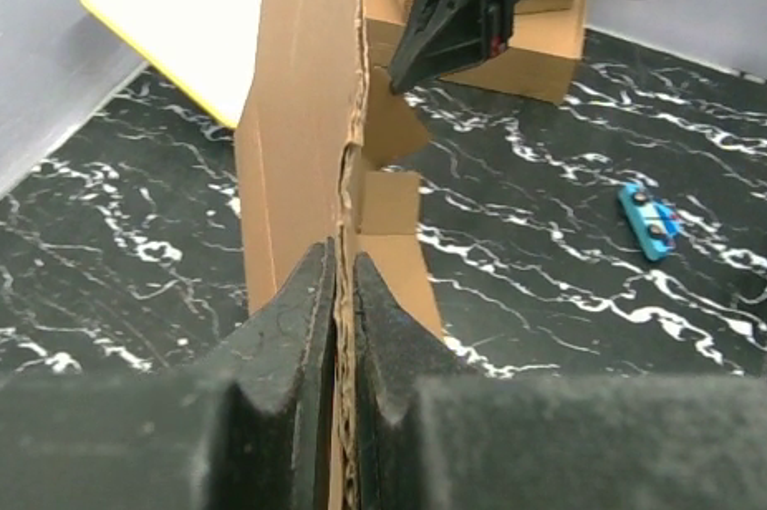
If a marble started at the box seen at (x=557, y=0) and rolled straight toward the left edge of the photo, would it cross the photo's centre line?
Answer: yes
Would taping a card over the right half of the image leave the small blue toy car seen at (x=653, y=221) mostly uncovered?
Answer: no
